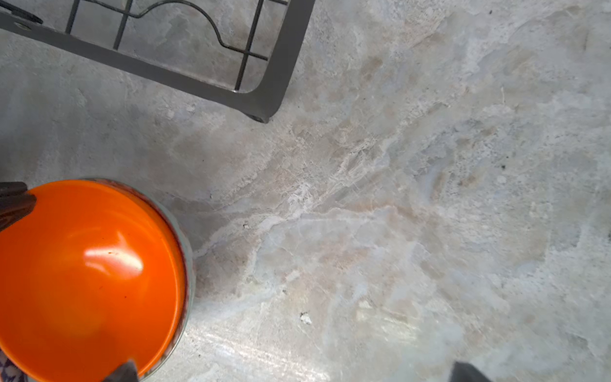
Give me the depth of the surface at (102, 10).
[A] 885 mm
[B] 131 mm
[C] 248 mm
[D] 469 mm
[C] 248 mm

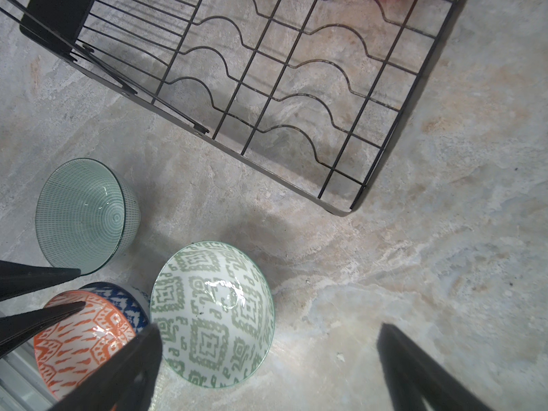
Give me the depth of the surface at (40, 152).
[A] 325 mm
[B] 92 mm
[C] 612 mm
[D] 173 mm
[A] 325 mm

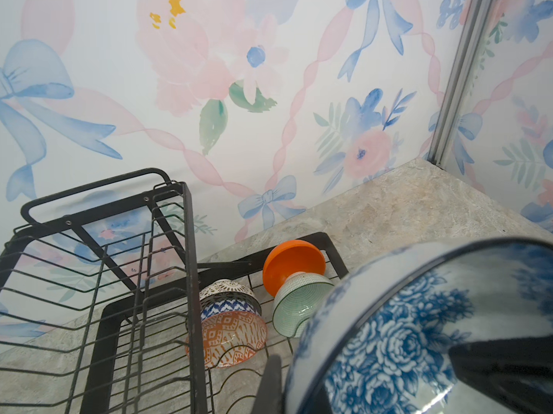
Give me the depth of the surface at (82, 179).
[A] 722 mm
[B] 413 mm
[B] 413 mm

